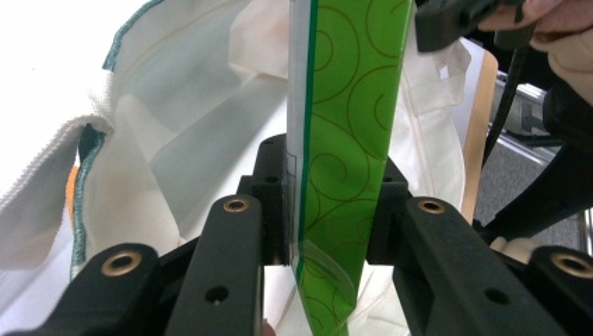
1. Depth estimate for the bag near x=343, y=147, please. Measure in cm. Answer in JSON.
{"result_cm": 7.4}
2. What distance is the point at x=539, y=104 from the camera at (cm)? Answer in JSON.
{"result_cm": 135.8}
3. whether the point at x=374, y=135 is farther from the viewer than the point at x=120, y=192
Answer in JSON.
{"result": false}
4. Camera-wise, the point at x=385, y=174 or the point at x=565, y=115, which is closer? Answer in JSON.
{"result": "point at x=385, y=174"}
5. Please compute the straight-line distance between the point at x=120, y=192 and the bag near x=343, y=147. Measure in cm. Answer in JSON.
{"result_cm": 12.1}
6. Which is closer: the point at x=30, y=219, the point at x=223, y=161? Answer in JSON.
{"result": "point at x=30, y=219"}
